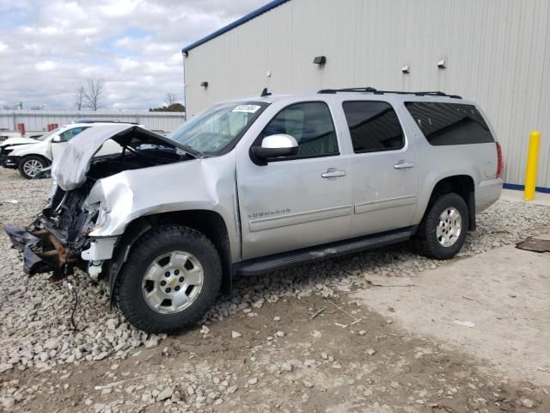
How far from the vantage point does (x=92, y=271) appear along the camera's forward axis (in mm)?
3275

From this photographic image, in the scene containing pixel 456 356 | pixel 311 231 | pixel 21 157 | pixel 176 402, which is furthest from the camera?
pixel 21 157

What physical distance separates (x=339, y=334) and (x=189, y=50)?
2398 centimetres

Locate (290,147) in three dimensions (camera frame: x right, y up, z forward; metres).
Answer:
(0.12, 0.46, 3.62)

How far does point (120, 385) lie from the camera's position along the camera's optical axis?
9.55 feet

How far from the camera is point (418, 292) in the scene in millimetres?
4441

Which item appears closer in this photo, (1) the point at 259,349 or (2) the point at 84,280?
(1) the point at 259,349

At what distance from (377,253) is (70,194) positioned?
11.4 ft

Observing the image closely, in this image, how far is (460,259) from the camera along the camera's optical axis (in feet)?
18.0

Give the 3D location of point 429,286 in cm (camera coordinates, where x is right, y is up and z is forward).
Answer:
(155, -80, 462)

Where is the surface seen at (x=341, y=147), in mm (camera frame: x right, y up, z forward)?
(622, 550, 4297)

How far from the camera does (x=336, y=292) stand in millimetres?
4430

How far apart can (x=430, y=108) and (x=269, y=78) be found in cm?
1310

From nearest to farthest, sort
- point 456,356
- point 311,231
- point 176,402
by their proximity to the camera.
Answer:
point 176,402 → point 456,356 → point 311,231

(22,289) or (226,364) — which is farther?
(22,289)

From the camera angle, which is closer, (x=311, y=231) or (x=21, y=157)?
(x=311, y=231)

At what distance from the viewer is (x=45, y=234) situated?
3912 millimetres

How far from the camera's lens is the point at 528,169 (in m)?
9.20

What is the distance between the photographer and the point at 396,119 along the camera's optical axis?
4863 mm

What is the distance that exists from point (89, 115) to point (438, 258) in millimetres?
38343

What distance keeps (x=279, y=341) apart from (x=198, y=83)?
22232 millimetres

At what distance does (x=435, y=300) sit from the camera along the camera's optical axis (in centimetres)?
426

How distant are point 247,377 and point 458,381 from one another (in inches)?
53.7
